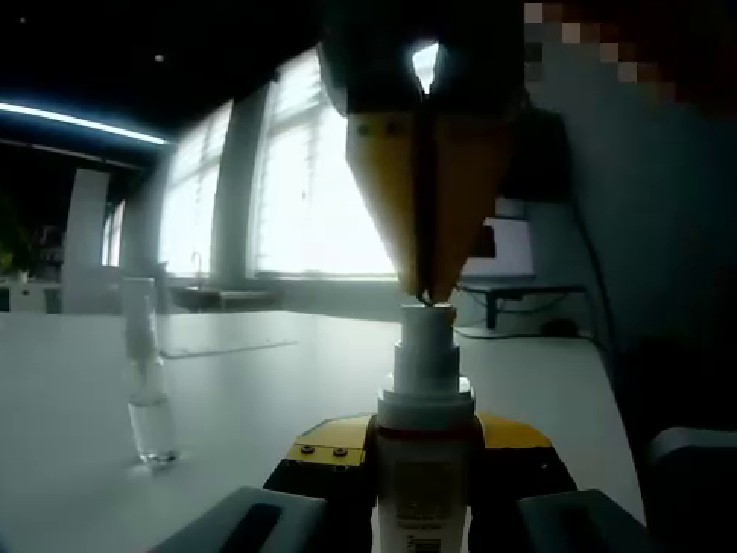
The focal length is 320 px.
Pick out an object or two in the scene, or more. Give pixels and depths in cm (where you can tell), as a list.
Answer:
- white table [49,426]
- white pump bottle [424,496]: 8.3 cm
- bright windows [315,183]
- clear cover [149,389]

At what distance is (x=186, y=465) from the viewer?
0.17 meters

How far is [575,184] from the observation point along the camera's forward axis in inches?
38.01

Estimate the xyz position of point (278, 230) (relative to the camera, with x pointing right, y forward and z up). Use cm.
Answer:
(-62.0, 216.2, 31.5)

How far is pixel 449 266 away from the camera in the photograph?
0.09 metres

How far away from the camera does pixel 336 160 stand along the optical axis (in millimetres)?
1897

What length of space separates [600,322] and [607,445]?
0.96 meters

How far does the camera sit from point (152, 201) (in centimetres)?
382.2

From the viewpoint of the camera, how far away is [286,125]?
225.3 centimetres

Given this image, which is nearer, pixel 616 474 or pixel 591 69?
pixel 616 474

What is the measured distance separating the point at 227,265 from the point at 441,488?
268.1 centimetres

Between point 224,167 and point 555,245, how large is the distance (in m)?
2.77

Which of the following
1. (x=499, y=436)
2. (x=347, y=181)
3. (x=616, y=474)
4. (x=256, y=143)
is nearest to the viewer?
(x=499, y=436)

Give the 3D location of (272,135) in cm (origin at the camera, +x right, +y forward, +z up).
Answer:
(-78.7, 234.5, 110.7)

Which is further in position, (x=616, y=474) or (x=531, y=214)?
(x=531, y=214)

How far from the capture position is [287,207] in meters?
2.13

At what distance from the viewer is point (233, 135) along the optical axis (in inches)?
105.50

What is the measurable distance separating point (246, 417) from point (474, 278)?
0.88 meters
